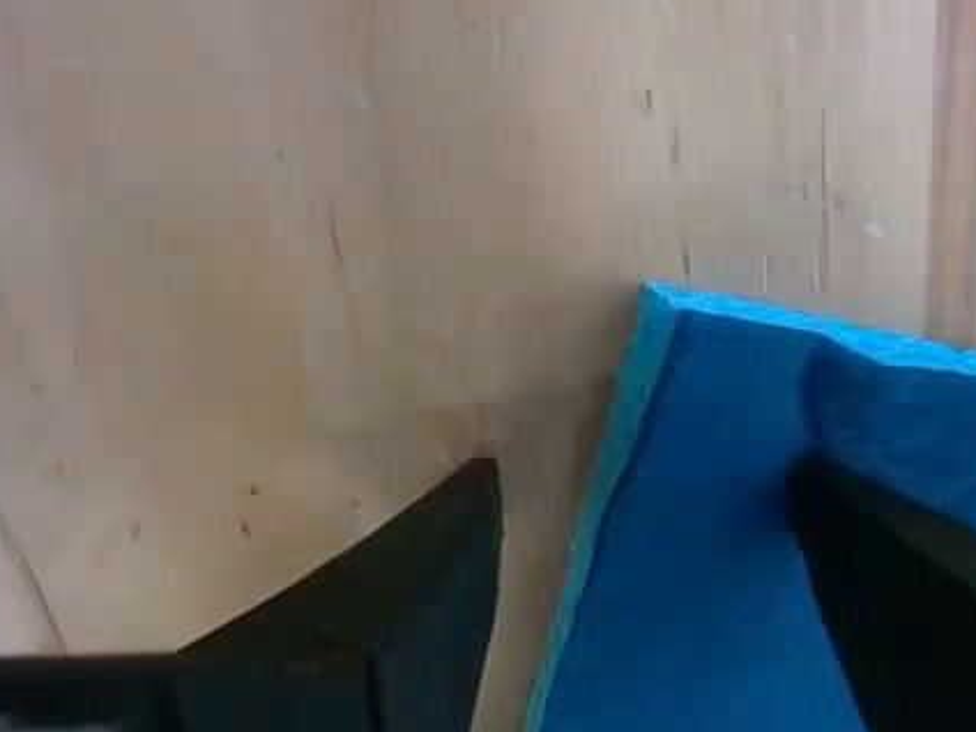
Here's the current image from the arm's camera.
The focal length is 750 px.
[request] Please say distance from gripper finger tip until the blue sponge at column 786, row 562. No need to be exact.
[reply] Approx. 2 centimetres.
